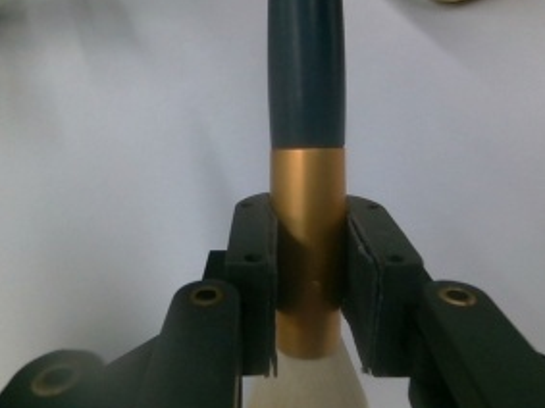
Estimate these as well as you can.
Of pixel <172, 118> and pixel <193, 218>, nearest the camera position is pixel <193, 218>.
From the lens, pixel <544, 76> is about 25 centimeters away.
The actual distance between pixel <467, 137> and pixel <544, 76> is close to 7 centimeters.
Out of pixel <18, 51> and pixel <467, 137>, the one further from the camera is pixel <18, 51>.
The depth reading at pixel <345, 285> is 8 centimeters.
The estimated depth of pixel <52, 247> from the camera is 22 centimeters.
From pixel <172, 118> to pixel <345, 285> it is 21 centimeters.
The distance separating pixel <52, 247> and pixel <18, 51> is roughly 20 centimeters.
